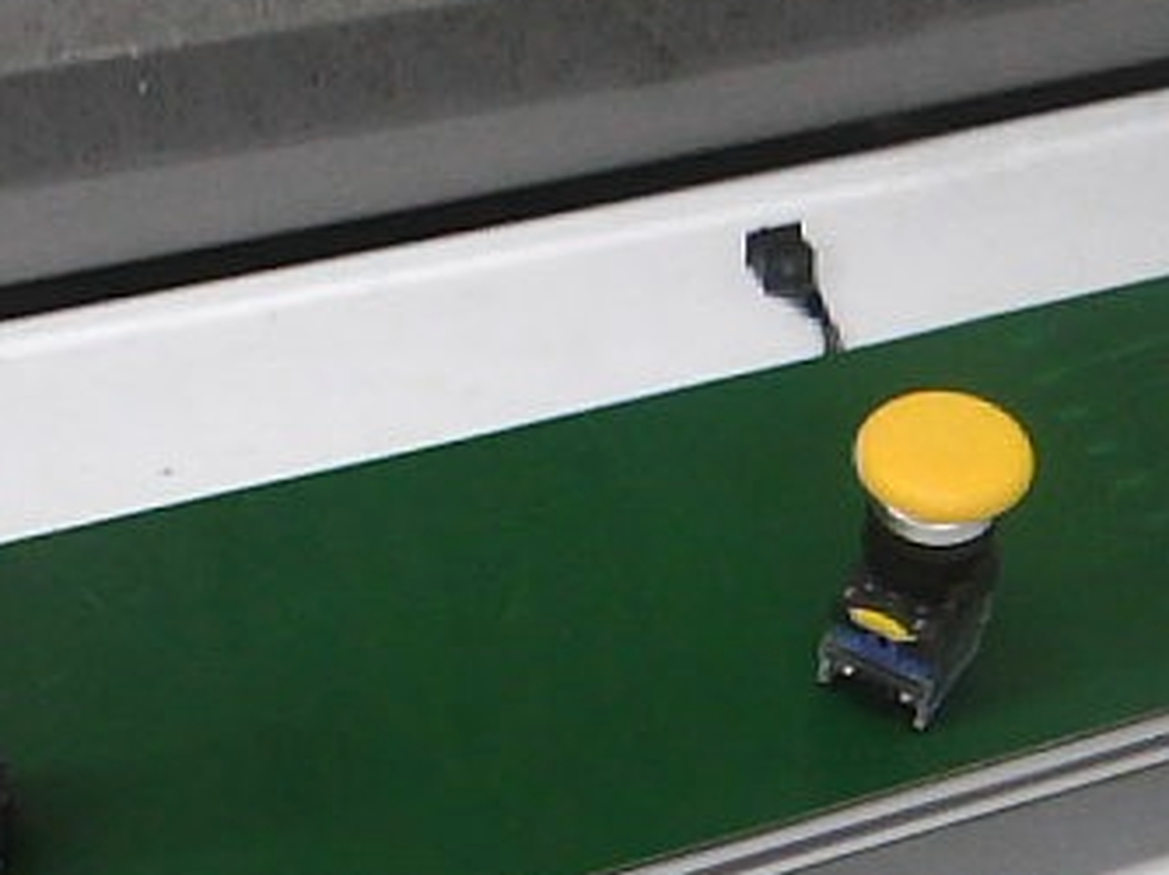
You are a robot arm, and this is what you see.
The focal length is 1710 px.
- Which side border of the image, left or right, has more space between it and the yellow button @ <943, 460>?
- Left.
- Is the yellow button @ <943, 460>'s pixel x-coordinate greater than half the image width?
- Yes.
